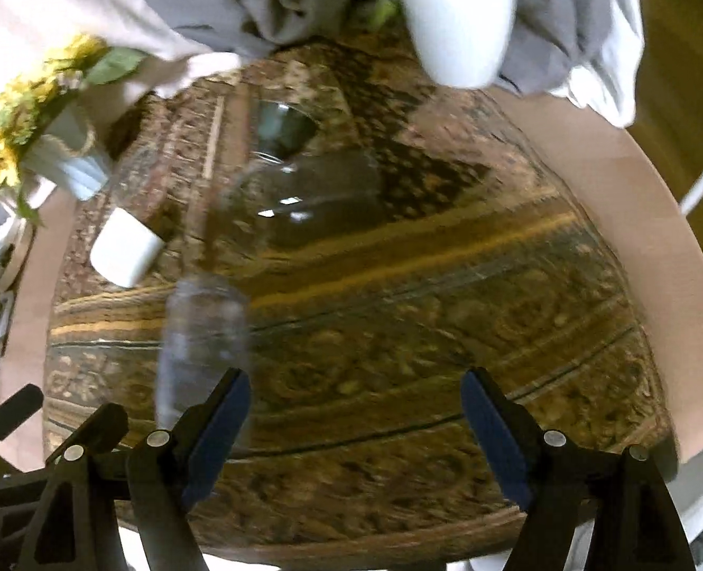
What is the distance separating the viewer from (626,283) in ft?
0.701

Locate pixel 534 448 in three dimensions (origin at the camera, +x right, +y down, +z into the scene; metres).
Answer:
(0.047, 0.042, 0.066)

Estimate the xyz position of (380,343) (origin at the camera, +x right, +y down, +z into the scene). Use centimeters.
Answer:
(2.1, 4.2, 23.6)

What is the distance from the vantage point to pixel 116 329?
0.285 metres

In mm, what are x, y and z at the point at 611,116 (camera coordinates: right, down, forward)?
(357, -233, 296)

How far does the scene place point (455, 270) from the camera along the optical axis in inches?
9.82

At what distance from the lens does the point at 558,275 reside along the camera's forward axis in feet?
0.756

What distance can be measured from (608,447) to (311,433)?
22.8 centimetres

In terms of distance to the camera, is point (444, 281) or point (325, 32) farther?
point (325, 32)

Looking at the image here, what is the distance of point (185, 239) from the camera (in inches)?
12.46

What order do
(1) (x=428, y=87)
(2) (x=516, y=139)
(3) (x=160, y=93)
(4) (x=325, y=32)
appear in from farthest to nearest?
(3) (x=160, y=93) → (4) (x=325, y=32) → (1) (x=428, y=87) → (2) (x=516, y=139)

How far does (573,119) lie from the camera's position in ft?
1.013

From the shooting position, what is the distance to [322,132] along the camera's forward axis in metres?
0.350

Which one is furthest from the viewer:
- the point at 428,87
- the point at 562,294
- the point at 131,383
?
the point at 428,87

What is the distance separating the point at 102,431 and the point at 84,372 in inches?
10.48

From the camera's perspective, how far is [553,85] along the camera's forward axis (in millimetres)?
307

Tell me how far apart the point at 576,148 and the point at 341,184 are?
0.926 feet

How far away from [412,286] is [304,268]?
0.091 meters

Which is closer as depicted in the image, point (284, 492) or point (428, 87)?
point (284, 492)

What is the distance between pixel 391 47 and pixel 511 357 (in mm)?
464

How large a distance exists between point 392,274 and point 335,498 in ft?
0.573

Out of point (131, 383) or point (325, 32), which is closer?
point (131, 383)

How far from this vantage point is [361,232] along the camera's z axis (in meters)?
0.279
